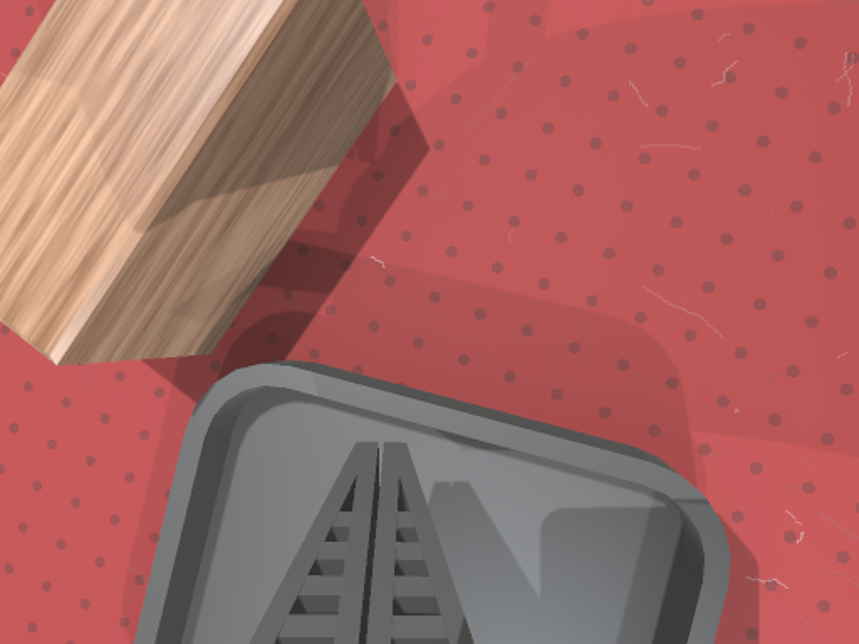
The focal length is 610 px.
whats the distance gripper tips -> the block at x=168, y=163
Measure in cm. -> The Euclidean distance from the gripper fingertips to the block at x=168, y=163 is 6.9cm.
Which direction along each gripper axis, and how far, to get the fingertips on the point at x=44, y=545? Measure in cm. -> Using the gripper's own axes, the move from the fingertips to the point at x=44, y=545 is 10.3cm to the left, 6.3cm down and 3.6cm forward.
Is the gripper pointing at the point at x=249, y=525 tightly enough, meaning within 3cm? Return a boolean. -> False
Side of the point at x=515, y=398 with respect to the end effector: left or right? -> To reach the point at x=515, y=398, the hand has to go right.
